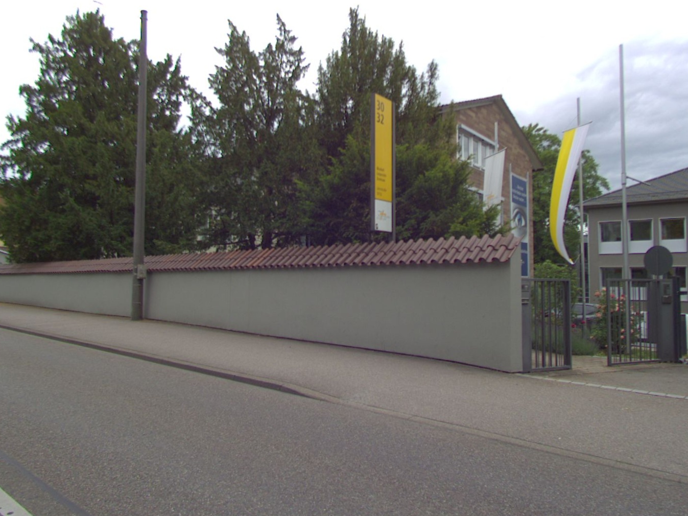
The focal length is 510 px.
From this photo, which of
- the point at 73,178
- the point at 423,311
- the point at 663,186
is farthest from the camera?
the point at 663,186

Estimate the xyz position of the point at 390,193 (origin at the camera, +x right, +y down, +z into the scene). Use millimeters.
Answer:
(934, -1246, 10214)

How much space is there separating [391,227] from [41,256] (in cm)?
1826

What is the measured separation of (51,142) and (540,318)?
21.2 metres

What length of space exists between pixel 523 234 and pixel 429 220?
228 centimetres

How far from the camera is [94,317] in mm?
17197

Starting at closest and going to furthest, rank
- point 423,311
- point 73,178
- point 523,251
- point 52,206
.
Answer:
point 523,251
point 423,311
point 73,178
point 52,206

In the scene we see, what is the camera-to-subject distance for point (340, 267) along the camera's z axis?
10.2 metres

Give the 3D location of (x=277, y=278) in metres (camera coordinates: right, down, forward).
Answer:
(-1.51, 0.45, 11.43)

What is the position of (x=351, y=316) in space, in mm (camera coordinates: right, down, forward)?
(136, 1111, 10001)

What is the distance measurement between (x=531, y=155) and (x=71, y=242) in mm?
25969

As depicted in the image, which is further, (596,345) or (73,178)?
(73,178)

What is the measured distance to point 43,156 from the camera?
25.6 m

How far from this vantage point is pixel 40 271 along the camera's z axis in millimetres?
21278

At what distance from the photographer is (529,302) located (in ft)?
27.9

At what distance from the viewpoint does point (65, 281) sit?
19257 mm

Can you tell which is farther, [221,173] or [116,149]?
[116,149]

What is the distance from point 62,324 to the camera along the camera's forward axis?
15118 millimetres

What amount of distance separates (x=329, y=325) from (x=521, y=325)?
12.6 ft

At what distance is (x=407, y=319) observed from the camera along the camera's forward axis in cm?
914

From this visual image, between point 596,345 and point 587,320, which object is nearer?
point 596,345

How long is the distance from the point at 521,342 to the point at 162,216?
54.2ft

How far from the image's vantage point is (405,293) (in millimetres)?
9205
